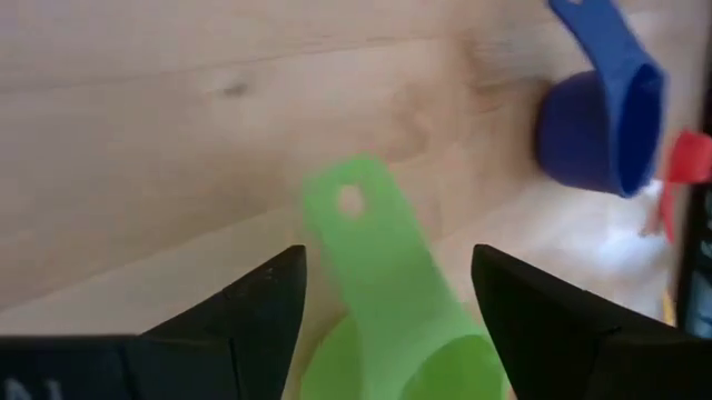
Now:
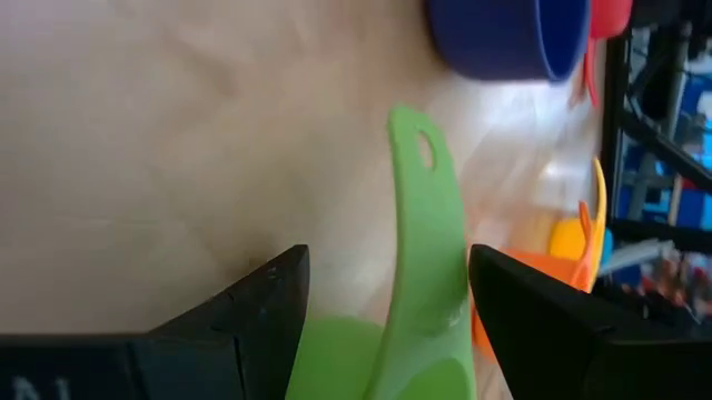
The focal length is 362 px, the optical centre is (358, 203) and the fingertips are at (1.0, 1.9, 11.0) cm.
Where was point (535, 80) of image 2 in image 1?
[608, 193]
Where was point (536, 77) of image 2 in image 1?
[609, 191]
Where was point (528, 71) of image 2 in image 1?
[603, 183]
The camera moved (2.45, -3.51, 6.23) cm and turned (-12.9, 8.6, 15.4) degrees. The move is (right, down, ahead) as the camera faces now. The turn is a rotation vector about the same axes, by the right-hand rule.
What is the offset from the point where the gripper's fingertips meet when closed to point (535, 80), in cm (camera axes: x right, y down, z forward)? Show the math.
Same point in image 1: (608, 193)
Lens distortion: small
With the camera's turn undone = (608, 193) rotated by (12.9, -8.6, -15.4) degrees = (524, 57)
Shift in y = 57 − 80 = -23 px
Pixels from centre = 57 − 203 = -146 px
Depth = (focal length × move down − pixels from centre × move ahead) / shift = (362 × (-3.51) − (-146) × 6.23) / (-23) = (-1270.62 − (-909.58)) / (-23) = -361.04 / (-23) = 15.7 cm
Right of the camera = (x − centre x) × depth / focal length = (535 − 358) × 15.7 / 362 = 7.7 cm
Down from the camera = (y − centre y) × depth / focal length = (80 − 203) × 15.7 / 362 = -5.3 cm
Offset = (right, down, depth) − fingertips = (7.7, -5.3, 15.7) − (1.0, 1.9, 11.0) = (6.7, -7.2, 4.7) cm
If I closed now, would that point be between the fingertips? no
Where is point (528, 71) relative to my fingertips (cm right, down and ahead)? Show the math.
Same point in image 1: (603, 183)
Lens distortion: small
With the camera's turn undone = (603, 183) rotated by (12.9, -8.6, -15.4) degrees = (518, 48)
Shift in y = 48 − 71 = -23 px
Pixels from centre = 48 − 203 = -155 px
Depth = (focal length × move down − pixels from centre × move ahead) / shift = (362 × (-3.51) − (-155) × 6.23) / (-23) = (-1270.62 − (-965.65)) / (-23) = -304.97 / (-23) = 13.3 cm
Right of the camera = (x − centre x) × depth / focal length = (528 − 358) × 13.3 / 362 = 6.2 cm
Down from the camera = (y − centre y) × depth / focal length = (71 − 203) × 13.3 / 362 = -4.8 cm
Offset = (right, down, depth) − fingertips = (6.2, -4.8, 13.3) − (1.0, 1.9, 11.0) = (5.2, -6.7, 2.3) cm
If I closed now, would that point be between the fingertips? no
